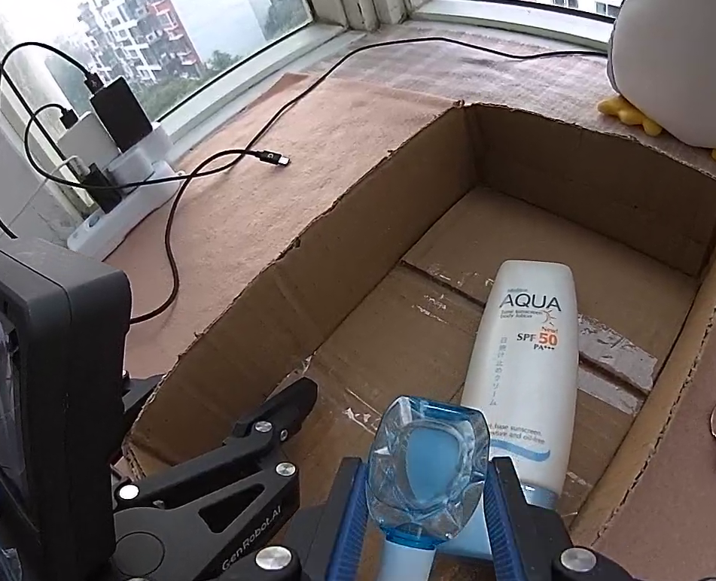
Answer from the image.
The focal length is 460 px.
farther item, pixel (542, 280) vs pixel (439, 132): Pixel (439, 132)
farther item, pixel (495, 10) vs pixel (451, 385): Pixel (495, 10)
farther item, pixel (504, 298) vs pixel (45, 508): Pixel (504, 298)
3D distance between pixel (451, 385) and pixel (542, 280): 0.065 m
sensor-to-pixel (636, 107) distance: 0.291 m
3D distance between pixel (45, 508) and pixel (495, 10): 0.578 m
pixel (636, 107) distance from pixel (439, 132): 0.178 m
